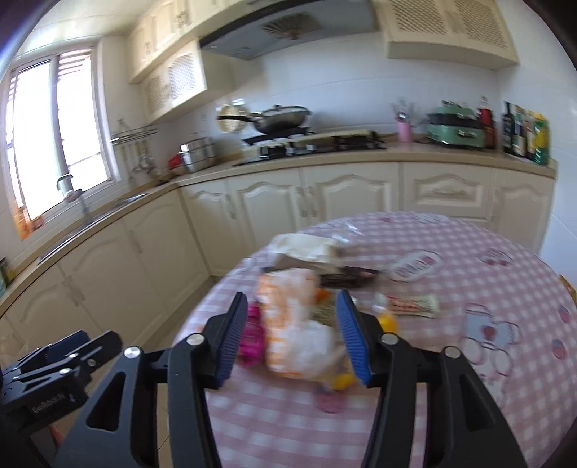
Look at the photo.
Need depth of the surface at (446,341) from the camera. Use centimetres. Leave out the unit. 16.7
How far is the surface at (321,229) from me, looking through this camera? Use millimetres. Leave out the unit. 435
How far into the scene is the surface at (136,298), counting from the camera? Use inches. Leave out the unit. 38.1
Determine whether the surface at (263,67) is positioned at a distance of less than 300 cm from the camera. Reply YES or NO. YES
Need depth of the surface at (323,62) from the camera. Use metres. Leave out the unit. 1.038
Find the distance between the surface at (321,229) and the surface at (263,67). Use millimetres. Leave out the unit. 1412
